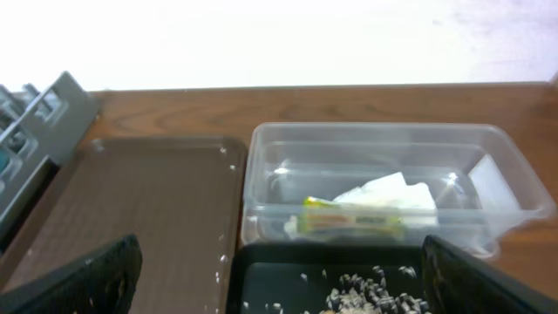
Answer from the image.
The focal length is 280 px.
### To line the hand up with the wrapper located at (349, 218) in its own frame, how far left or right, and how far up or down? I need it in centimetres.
Right by 8.0 cm; down by 12.3 cm

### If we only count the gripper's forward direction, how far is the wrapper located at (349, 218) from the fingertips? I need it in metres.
About 0.187 m

